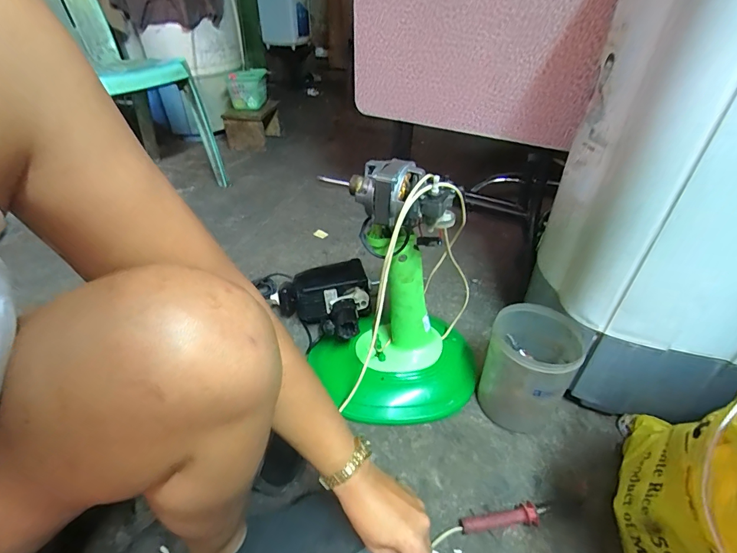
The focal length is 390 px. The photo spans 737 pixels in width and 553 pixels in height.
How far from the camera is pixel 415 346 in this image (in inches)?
28.92

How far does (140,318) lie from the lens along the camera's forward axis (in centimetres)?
19.6

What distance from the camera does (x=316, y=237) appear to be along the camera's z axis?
46.56 inches

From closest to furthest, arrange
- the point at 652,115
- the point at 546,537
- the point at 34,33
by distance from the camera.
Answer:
1. the point at 34,33
2. the point at 652,115
3. the point at 546,537

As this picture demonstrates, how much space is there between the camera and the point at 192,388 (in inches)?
7.76

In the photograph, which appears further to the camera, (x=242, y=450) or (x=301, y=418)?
(x=301, y=418)

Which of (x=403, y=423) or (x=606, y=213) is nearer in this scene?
(x=606, y=213)

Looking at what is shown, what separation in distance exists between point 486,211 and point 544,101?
18.22 inches

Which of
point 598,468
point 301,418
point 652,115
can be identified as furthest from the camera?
point 598,468

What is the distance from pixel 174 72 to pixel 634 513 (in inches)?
55.61

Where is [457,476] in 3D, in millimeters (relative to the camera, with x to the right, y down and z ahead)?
(140, 318, 618)

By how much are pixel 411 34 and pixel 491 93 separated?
21.3 cm

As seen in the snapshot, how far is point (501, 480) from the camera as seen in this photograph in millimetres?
615

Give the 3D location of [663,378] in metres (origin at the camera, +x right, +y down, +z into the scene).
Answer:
(0.456, 0.158, 0.618)

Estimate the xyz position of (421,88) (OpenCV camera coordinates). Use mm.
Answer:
(120, -428, 897)

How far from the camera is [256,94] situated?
165.8cm

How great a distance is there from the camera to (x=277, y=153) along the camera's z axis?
1.725 metres

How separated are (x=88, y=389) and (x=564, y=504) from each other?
2.132ft

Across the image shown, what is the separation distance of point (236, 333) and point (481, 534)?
53.2 cm

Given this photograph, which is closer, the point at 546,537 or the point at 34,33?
the point at 34,33

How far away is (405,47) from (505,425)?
2.619ft

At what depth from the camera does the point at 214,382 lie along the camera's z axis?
0.202 m

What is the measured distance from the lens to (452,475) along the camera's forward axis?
2.031 feet
